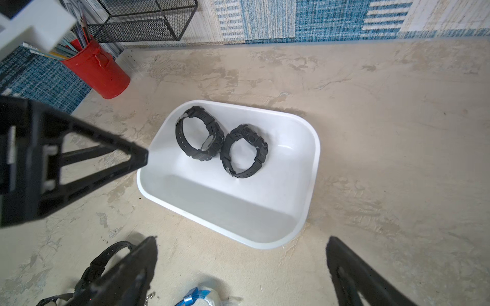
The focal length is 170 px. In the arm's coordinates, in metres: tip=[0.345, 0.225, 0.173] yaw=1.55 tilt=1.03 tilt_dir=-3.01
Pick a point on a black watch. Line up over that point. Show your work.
Black watch: pixel (203, 154)
Where the gripper would land: (271, 258)
Gap right in the image ≈ -0.093 m
Gap up in the image ≈ 0.131 m
Image right, in the arm's axes = (cos(yaw), sin(yaw)) = (cos(1.55), sin(1.55)) = (0.021, 1.000)
Image up, in the arm's axes = (-sin(yaw), cos(yaw)) = (-1.000, 0.021)
Move = gap right × image right + gap up × image up = -0.093 × (0.021, 1.000) + 0.131 × (-1.000, 0.021) = (-0.133, -0.090) m
Target = tip + move = (0.345, 0.225) + (-0.133, -0.090) = (0.212, 0.135) m
Distance to move = √((-0.133)² + (-0.090)²) = 0.161 m
Already lined up (within 0.02 m)? 0.161 ≥ 0.02, so no
